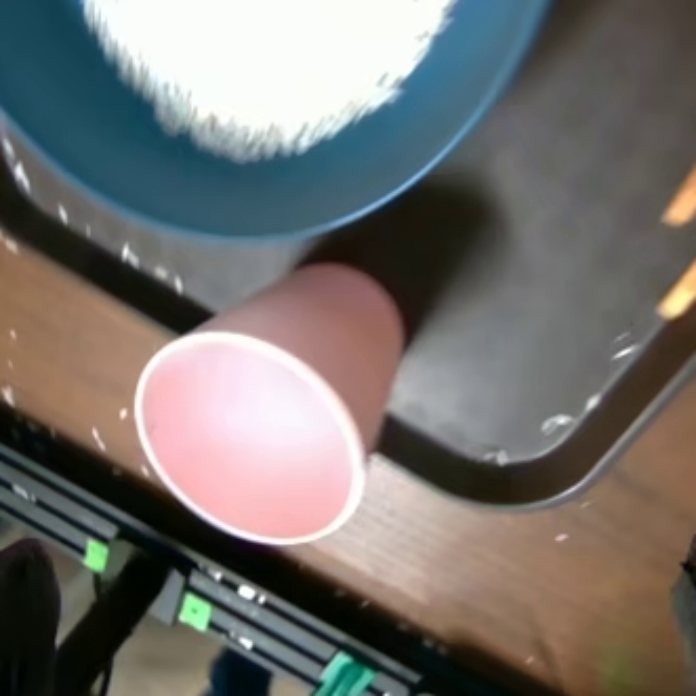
Operator: Tell me the gap between the fingertips and the small light-blue bowl located at <9, 11>. Roughly is fine.
Robot: approx. 9 in
Operator: Tell me the gap between the fingertips and the small pink plastic cup located at <261, 390>. Roughly is fine.
Robot: approx. 5 in
